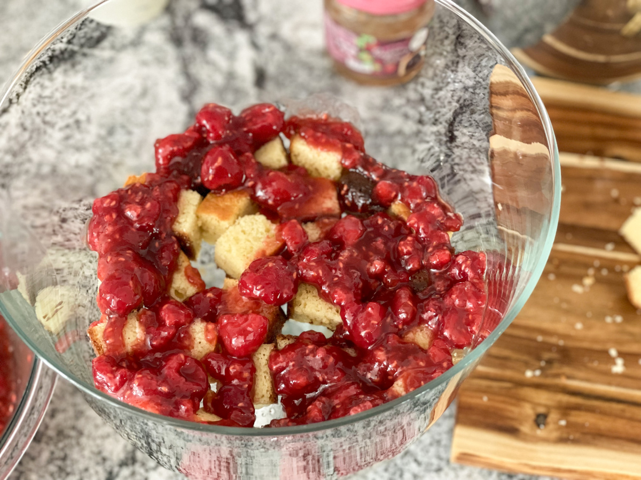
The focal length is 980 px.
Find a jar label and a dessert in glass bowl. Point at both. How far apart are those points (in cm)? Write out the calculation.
Jar label: pixel (375, 50), depth ≈ 59.6 cm
Dessert in glass bowl: pixel (276, 273), depth ≈ 45.2 cm
Difference across the image ≈ 14.1 cm
Depth difference = 59.6 − 45.2 = 14.4 cm
Total distance = √(difference across the image² + depth difference²) = √(14.1² + 14.4²) = 20.2 cm
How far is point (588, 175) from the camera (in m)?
0.594
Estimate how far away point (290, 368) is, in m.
0.439
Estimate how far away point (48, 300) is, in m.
0.465
